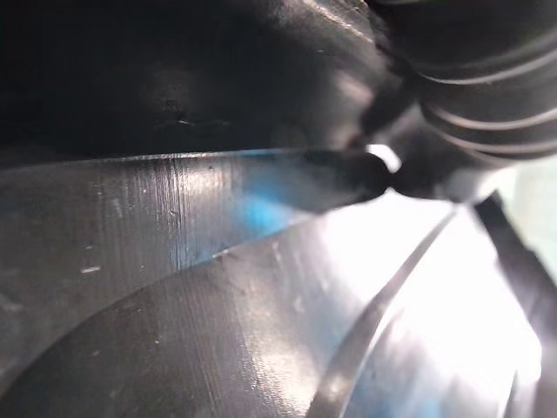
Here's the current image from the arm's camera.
[request] Find the depth of the spot at <25, 178>. Roughly is fine. Don't use digits.
[reply] two inches
[request] Find the depth of the spot at <446, 400>. Roughly is fine. Don't use digits.
[reply] four inches
[request] Find the depth of the spot at <16, 154>. Roughly is fine. Don't use digits.
[reply] two inches
[request] Looking at this photo, is the spot at <480, 25> farther from the camera than the spot at <331, 60>?
[reply] no
